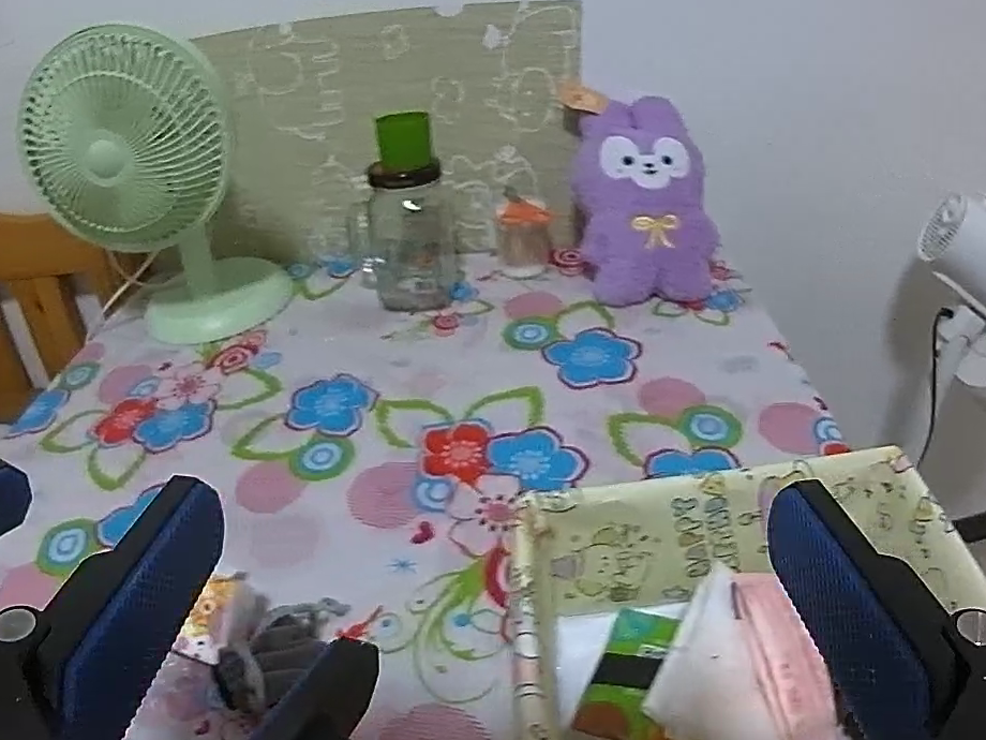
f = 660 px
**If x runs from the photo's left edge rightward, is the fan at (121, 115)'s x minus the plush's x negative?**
yes

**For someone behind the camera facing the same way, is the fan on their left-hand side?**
yes

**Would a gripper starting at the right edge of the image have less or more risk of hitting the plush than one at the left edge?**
more

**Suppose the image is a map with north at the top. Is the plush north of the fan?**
no

